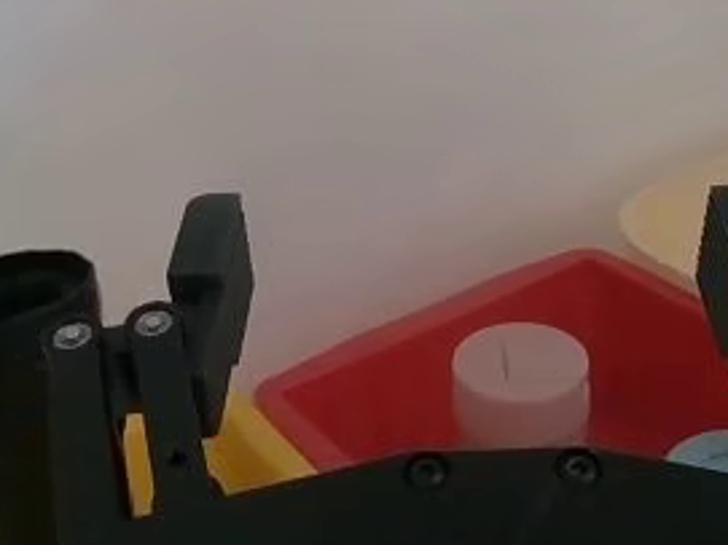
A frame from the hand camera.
Q: depth from camera for the roll @ (1, 487)
Give it in inches. Just the number.
A: 11.3
Q: depth from camera for the spot at (38, 146)
Give it in inches. Just the number.
A: 15.3
Q: depth from camera for the spot at (463, 430)
Give it in inches. Just the number.
A: 16.4
Q: depth from camera for the spot at (543, 261)
Give it in inches. Just the number.
A: 20.3
Q: depth from camera for the spot at (17, 25)
Give it in inches. Just the number.
A: 14.5
Q: depth from camera for the spot at (157, 175)
Give it in inches. Just the number.
A: 16.4
Q: distance from camera to the spot at (280, 516) in inches? Just the number.
A: 4.5
